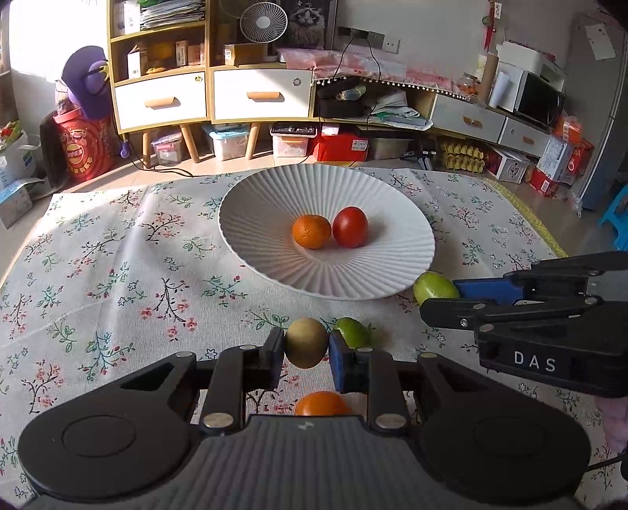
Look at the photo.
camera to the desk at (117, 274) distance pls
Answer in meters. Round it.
0.25m
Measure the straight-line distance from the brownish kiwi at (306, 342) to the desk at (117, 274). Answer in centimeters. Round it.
22cm
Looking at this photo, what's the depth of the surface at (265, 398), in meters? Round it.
0.19m
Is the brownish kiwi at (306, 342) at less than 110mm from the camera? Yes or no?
No
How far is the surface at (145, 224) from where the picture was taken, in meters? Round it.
0.30m
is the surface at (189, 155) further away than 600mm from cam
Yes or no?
Yes
